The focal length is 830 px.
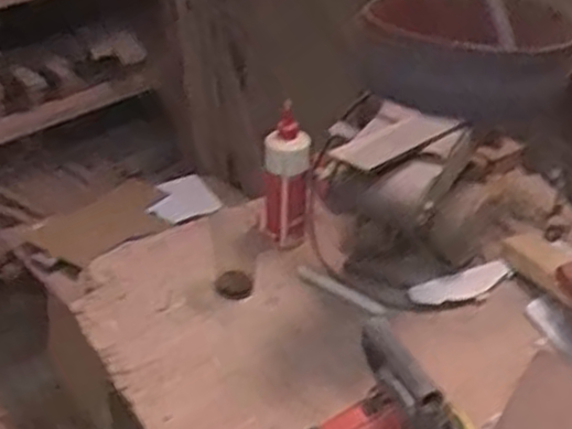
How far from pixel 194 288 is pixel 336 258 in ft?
0.754

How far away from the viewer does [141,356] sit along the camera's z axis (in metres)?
1.099

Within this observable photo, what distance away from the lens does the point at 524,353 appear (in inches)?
44.58

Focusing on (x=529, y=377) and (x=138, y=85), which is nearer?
(x=529, y=377)

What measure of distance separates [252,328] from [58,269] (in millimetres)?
764

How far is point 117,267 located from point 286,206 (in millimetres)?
273

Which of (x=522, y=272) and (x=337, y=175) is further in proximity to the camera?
(x=522, y=272)

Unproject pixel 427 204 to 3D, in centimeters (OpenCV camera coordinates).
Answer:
(16.8, -1.2, 98.4)

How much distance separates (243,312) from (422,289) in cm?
25.8

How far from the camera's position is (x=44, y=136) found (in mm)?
2254

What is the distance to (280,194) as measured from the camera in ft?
4.141

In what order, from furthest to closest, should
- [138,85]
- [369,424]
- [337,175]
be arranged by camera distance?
[138,85] > [337,175] > [369,424]

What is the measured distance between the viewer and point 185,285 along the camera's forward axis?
4.045ft

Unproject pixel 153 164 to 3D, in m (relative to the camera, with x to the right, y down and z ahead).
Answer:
(-0.390, -0.147, 2.437)

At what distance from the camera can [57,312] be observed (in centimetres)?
201.0

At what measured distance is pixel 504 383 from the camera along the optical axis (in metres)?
1.102

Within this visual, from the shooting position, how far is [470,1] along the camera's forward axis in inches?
49.58

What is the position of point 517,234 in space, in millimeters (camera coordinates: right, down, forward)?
(366, 31, 1313)

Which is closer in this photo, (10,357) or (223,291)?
(223,291)

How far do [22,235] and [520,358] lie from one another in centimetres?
116.3

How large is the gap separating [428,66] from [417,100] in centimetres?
7.0

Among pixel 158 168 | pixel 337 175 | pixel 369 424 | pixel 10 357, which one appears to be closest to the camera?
pixel 369 424

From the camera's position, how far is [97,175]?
8.184ft
